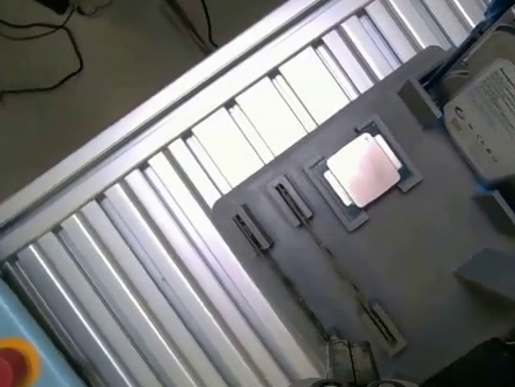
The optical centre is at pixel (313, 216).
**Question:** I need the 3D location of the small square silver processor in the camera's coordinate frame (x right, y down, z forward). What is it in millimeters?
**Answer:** (33, -32, 319)

